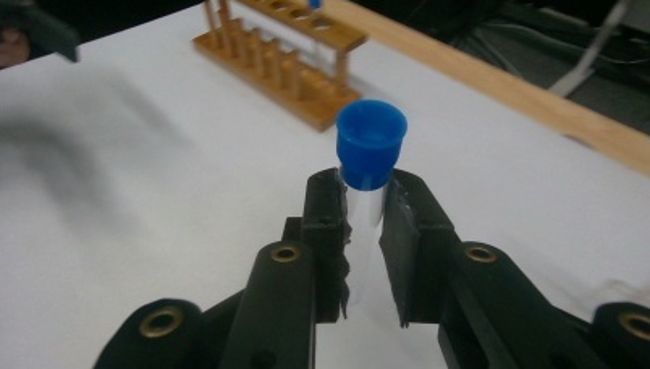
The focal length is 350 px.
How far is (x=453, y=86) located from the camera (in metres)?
0.422

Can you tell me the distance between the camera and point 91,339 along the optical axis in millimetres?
241

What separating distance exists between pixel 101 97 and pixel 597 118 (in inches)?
23.15

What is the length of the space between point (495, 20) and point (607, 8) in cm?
49.6

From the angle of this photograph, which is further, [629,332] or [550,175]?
[550,175]

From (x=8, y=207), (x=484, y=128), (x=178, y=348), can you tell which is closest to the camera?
(x=178, y=348)

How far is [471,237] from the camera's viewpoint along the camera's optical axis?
0.958 ft

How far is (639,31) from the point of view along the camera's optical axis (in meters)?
1.550

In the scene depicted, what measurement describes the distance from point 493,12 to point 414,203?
6.936ft

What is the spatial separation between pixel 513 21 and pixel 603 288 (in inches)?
76.00

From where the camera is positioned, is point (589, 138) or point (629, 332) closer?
point (629, 332)

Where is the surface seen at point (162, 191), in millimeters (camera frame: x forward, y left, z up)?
(321, 149, -7)

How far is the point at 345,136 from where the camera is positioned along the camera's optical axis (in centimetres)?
7.2

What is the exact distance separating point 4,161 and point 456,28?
67.28 inches

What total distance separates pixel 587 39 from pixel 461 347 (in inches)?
85.02

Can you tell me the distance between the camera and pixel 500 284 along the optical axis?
6.1 cm

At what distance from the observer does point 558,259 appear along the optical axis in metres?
0.278

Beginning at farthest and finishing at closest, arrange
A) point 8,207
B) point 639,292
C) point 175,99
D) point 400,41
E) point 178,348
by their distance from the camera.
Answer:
point 400,41 → point 175,99 → point 8,207 → point 639,292 → point 178,348

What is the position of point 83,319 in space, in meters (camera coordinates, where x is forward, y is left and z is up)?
(0.249, 0.172, -0.096)

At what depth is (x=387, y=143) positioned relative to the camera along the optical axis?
0.234 feet

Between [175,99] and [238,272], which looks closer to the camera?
[238,272]

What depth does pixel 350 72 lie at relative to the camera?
44.1 centimetres

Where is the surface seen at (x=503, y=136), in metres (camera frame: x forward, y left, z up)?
(0.368, -0.189, 0.050)
